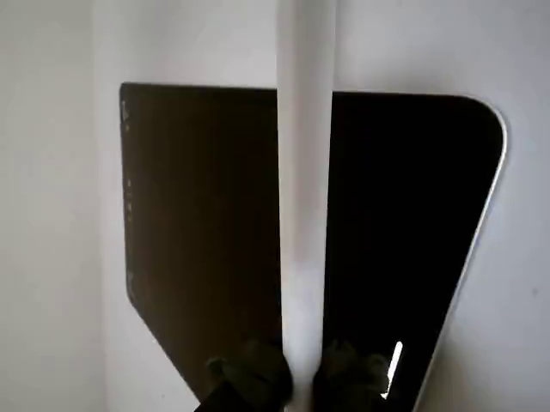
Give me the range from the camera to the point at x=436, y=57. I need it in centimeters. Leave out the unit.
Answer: 6.8
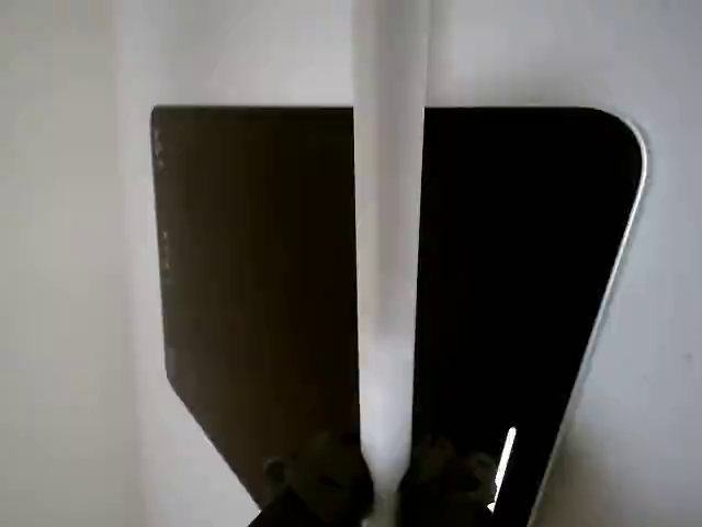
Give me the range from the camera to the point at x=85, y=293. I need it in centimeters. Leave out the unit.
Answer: 39.2
